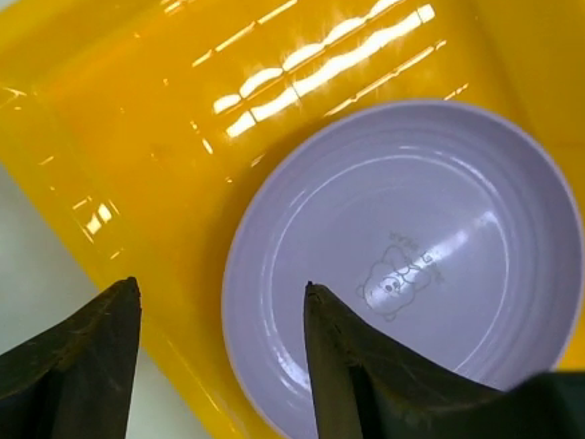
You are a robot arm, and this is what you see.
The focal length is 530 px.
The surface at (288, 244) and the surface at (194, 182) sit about 6 centimetres from each other.
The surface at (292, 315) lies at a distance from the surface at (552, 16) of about 19 centimetres.
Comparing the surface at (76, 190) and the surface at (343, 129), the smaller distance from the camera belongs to the surface at (76, 190).
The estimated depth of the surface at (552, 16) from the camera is 25 centimetres.
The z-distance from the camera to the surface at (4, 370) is 8 centimetres.
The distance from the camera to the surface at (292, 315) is 27 centimetres.
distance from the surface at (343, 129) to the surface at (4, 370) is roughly 19 centimetres
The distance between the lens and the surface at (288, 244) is 26 centimetres.
